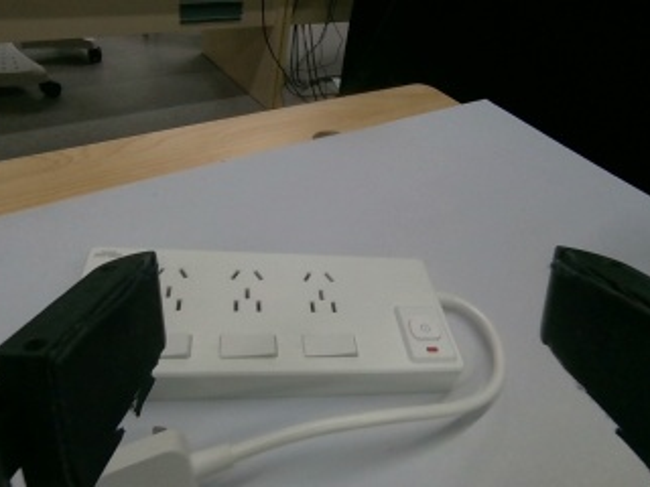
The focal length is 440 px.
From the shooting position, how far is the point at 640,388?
0.07 metres

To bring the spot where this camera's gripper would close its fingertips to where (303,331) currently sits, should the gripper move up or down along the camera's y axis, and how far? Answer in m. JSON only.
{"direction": "down", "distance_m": 0.041}

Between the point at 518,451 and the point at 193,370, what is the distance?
7.11 inches

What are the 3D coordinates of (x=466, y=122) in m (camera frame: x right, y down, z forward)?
(0.169, -0.145, 0.535)

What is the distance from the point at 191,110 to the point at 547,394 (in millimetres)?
1703

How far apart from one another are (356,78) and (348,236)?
3.826 feet

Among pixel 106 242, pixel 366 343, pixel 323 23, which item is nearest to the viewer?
pixel 366 343

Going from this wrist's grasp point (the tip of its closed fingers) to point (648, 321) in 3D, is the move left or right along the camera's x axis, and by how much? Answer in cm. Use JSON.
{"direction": "right", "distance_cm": 4.5}

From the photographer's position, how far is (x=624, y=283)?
0.08m

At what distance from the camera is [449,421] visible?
0.25 m

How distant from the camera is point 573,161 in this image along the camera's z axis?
51.5 cm

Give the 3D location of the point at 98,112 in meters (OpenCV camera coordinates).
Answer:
(-0.835, -0.483, 1.584)

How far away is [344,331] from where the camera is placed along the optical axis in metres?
0.25

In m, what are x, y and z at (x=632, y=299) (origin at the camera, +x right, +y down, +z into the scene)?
(0.050, 0.009, 0.073)

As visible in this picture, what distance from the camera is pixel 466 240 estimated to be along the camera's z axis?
37.0 cm

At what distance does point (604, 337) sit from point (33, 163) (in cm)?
42.4

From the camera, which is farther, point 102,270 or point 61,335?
point 102,270

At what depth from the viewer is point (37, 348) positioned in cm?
6.0

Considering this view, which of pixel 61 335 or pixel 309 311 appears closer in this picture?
pixel 61 335

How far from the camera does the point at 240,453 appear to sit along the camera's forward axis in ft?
0.62

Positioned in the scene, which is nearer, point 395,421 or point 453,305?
point 395,421

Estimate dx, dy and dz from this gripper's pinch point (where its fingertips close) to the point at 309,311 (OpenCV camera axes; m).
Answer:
(-0.014, 0.031, 0.139)

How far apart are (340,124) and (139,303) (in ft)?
1.51

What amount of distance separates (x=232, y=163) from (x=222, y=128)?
9.6 centimetres

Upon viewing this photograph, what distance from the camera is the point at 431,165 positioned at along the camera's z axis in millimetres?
446

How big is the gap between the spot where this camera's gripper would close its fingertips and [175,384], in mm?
142

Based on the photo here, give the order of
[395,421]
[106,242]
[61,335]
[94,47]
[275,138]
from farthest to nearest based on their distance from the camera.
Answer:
[94,47]
[275,138]
[106,242]
[395,421]
[61,335]
